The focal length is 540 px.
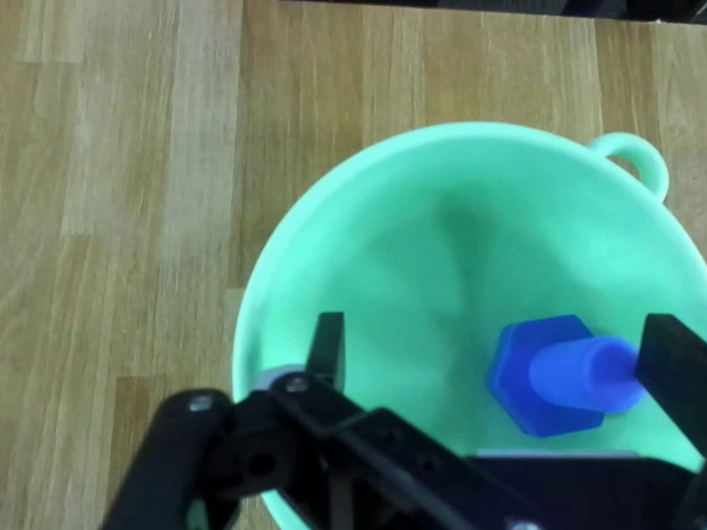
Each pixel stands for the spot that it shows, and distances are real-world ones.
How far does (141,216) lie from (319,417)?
0.15m

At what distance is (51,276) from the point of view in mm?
220

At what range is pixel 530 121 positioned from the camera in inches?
9.31

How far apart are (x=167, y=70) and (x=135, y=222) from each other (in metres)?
0.07

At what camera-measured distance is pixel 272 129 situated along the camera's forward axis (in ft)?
0.77

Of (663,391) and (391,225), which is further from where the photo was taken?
(391,225)

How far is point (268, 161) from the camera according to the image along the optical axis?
0.23m

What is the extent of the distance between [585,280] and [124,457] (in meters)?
0.19

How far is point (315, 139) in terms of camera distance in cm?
23.3

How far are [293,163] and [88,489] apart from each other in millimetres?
146

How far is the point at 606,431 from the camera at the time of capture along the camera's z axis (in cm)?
19.4

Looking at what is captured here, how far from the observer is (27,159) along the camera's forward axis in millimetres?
229

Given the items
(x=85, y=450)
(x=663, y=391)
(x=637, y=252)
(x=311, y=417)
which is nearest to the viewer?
(x=311, y=417)

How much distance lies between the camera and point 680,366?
0.436 feet

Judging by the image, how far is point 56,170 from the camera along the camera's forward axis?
0.23 m

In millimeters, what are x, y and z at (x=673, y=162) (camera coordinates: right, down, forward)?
(144, -46, 233)

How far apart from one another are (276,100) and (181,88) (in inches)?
1.58

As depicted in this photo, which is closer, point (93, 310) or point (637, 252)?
point (637, 252)

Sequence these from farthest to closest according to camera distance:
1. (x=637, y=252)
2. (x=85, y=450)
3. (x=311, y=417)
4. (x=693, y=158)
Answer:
(x=693, y=158)
(x=85, y=450)
(x=637, y=252)
(x=311, y=417)

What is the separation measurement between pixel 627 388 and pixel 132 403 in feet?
0.57

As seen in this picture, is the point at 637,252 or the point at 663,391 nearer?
the point at 663,391

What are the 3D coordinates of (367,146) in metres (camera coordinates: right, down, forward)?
(0.006, -0.051, 0.233)

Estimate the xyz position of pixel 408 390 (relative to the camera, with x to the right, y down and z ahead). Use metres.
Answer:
(0.022, 0.050, 0.216)
